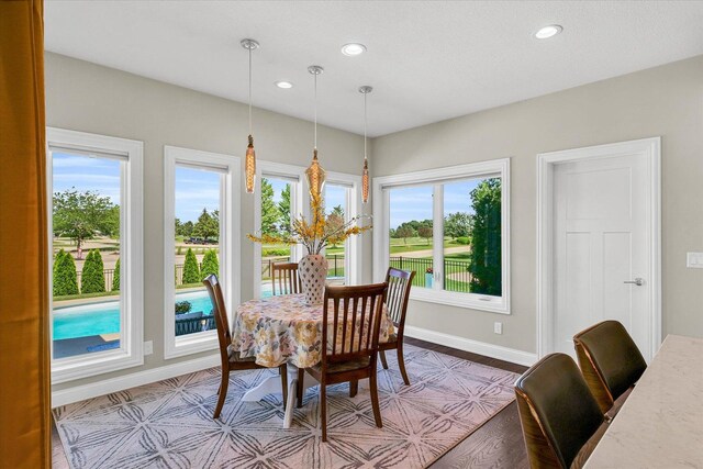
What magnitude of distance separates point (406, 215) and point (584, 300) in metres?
2.31

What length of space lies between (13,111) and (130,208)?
2990 millimetres

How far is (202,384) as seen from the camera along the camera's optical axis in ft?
10.9

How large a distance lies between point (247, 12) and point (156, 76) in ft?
4.66

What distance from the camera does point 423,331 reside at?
4.75 m

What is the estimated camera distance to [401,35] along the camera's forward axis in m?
2.64

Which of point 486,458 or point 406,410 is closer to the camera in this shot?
point 486,458

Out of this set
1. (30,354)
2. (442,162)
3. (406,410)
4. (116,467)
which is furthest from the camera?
(442,162)

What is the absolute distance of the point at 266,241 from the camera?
288 cm

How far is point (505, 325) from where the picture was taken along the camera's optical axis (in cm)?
402

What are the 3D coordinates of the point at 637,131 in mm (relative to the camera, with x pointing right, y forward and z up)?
(2398, 3193, 865)

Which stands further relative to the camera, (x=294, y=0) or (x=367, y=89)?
(x=367, y=89)

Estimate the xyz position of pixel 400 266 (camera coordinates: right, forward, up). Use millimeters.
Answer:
(674, 5254, -439)

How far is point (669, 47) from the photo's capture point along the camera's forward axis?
278cm

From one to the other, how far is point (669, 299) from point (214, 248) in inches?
159

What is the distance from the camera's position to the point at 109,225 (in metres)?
3.27

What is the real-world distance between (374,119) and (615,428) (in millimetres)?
4090

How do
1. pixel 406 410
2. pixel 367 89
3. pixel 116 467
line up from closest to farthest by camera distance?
pixel 116 467, pixel 406 410, pixel 367 89

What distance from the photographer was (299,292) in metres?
3.94

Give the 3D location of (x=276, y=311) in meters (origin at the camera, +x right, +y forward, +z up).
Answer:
(-0.56, 2.83, -0.57)

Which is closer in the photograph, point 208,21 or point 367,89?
point 208,21

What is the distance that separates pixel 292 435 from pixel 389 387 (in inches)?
41.2

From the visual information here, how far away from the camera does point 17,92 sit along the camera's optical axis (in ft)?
1.97
